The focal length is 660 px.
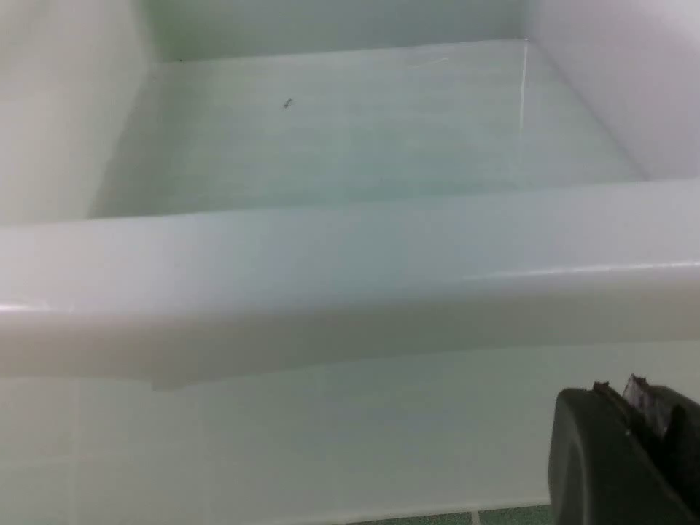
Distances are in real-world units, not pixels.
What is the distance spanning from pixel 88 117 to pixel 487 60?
33.2 centimetres

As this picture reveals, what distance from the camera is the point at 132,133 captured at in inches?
19.28

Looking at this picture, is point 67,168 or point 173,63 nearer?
point 67,168

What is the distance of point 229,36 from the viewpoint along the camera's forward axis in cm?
59.0

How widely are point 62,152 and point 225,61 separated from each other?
0.246 metres

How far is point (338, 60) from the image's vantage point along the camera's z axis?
58.6 cm

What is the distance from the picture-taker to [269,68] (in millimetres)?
576

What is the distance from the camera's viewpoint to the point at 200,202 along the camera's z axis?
418 mm

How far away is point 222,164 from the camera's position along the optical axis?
0.453m

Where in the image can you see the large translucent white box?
[361, 292]

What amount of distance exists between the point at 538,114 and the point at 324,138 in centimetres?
16.1

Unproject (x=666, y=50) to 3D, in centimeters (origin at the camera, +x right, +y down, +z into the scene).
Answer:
(18.5, -12.4, 38.5)

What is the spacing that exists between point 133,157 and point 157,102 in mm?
87

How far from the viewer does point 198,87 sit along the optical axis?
551mm

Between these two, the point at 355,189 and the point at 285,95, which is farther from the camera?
the point at 285,95

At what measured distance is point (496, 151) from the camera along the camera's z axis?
0.449m

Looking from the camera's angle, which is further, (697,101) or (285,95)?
(285,95)

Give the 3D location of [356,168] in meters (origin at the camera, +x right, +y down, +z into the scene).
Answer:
(0.005, -0.063, 0.442)
